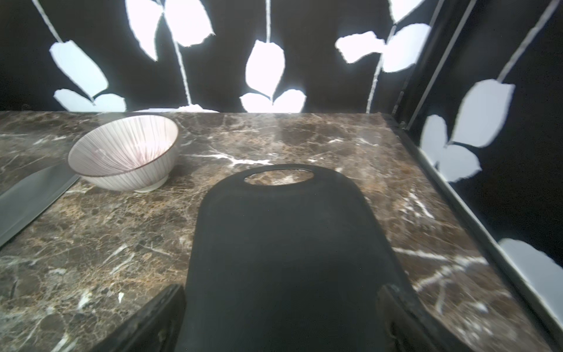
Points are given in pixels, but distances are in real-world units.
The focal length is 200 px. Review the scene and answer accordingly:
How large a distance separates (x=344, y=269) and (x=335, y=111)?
33.1 centimetres

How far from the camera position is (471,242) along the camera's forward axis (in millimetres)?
206

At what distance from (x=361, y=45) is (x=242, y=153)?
0.279 metres

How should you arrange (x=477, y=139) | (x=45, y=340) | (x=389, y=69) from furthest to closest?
(x=389, y=69) → (x=477, y=139) → (x=45, y=340)

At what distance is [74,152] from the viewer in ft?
0.749

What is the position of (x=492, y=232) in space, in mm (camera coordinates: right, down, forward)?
(286, 66, 262)

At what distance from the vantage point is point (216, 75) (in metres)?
0.384

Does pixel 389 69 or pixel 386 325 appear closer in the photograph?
pixel 386 325

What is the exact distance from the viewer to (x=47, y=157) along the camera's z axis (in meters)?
0.300

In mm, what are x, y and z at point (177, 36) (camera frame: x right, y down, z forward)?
(-176, -232, 343)

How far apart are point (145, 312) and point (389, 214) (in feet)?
0.763

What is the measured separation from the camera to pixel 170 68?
14.86 inches

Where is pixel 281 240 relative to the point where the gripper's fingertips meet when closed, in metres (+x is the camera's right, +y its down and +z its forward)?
(0.003, 0.007, 0.103)

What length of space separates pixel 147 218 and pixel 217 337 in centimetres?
14.5

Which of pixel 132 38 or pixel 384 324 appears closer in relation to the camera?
pixel 384 324

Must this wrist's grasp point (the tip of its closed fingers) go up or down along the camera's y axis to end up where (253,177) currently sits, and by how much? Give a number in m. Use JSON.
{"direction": "up", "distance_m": 0.052}

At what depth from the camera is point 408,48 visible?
355 mm

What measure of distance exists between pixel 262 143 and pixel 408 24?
1.024 ft

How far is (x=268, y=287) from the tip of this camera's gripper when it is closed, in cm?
8.4

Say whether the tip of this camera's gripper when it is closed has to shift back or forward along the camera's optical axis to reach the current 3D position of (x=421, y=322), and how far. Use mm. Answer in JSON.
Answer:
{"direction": "back", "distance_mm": 29}

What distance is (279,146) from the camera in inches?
12.12

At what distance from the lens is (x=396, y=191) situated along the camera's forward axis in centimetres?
24.7

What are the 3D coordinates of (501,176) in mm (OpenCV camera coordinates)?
(285, -3, 251)

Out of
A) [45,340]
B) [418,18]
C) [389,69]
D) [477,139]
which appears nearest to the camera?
[45,340]

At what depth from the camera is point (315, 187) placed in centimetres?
24.5

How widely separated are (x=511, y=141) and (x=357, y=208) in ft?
0.678

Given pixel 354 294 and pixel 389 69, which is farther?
pixel 389 69
